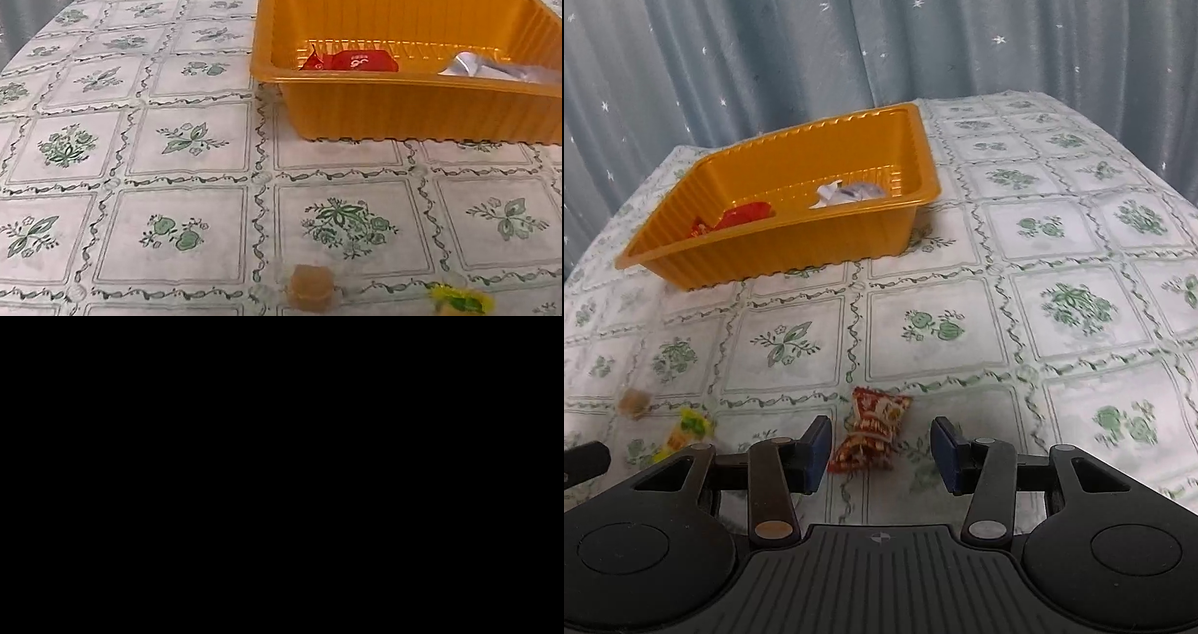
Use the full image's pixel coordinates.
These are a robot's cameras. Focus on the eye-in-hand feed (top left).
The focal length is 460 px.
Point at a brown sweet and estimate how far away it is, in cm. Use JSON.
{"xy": [310, 287], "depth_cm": 22.1}
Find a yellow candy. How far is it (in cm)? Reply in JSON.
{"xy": [465, 311], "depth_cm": 21.5}
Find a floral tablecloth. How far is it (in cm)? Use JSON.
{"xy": [178, 236], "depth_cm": 25.0}
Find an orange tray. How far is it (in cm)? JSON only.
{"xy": [410, 119], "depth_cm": 29.7}
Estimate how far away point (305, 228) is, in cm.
26.0
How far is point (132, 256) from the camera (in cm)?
23.6
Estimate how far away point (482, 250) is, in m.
0.257
